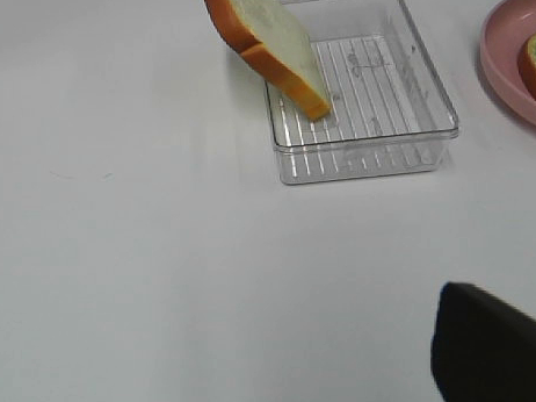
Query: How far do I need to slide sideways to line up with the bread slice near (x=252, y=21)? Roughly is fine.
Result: 4 cm to the right
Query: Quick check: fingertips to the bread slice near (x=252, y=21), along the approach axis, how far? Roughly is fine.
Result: 34 cm
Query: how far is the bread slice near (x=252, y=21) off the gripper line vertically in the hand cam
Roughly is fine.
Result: 3 cm up
